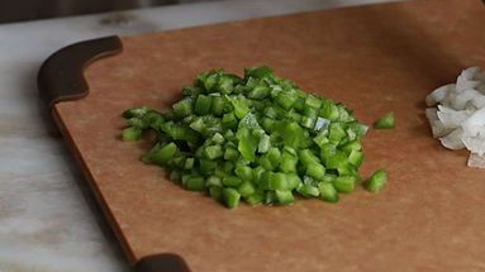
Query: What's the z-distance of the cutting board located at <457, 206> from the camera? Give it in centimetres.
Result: about 96.4 centimeters
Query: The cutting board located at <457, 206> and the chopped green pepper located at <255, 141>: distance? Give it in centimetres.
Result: about 8.7 centimeters
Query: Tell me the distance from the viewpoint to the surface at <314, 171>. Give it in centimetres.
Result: about 96.5 centimeters
